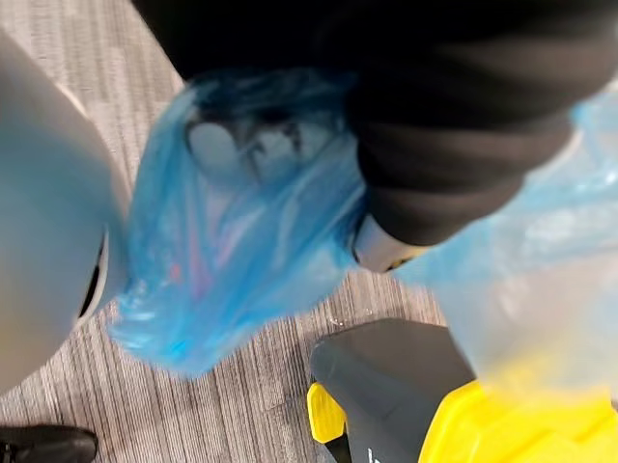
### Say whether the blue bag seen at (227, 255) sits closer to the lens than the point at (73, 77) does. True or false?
True

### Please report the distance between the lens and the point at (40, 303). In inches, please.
Roughly 3.2 in.

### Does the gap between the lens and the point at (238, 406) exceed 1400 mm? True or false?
False

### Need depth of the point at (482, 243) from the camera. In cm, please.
About 14.1 cm from the camera.

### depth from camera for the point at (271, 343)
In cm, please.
I'd say 60.1 cm.

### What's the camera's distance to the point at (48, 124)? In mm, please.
Close to 79 mm.

